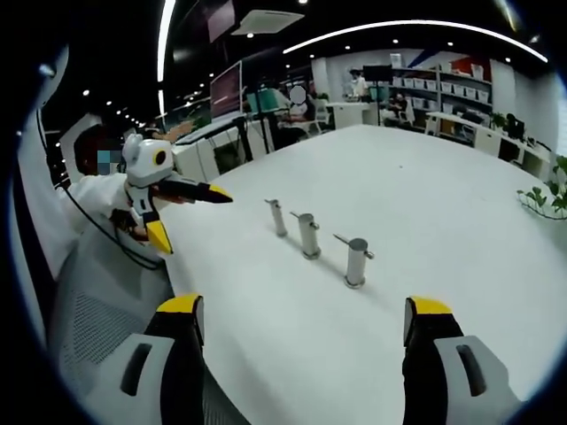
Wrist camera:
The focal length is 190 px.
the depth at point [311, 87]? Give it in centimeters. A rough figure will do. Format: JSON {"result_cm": 478}
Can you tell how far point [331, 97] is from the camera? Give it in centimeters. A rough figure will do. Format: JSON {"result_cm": 485}
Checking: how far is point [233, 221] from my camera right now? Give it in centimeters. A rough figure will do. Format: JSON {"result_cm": 37}
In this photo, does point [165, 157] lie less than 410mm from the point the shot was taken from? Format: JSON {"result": true}
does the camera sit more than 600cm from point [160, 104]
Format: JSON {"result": false}
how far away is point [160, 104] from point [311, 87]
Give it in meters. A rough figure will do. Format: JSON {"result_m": 4.42}
